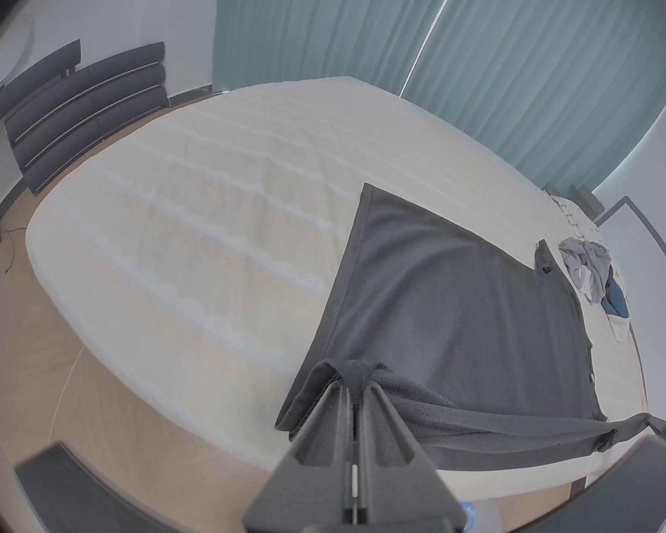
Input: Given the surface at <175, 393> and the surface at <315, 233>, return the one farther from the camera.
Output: the surface at <315, 233>
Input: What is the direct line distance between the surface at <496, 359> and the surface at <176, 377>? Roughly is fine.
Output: 32 cm
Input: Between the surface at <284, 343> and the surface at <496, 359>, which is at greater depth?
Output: the surface at <496, 359>
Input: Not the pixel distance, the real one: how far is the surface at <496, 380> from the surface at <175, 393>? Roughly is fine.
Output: 31 cm
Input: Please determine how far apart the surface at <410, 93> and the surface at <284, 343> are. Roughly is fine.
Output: 168 cm
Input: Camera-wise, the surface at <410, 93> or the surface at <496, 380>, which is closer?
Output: the surface at <496, 380>
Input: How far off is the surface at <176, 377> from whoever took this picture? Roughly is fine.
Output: 13 cm
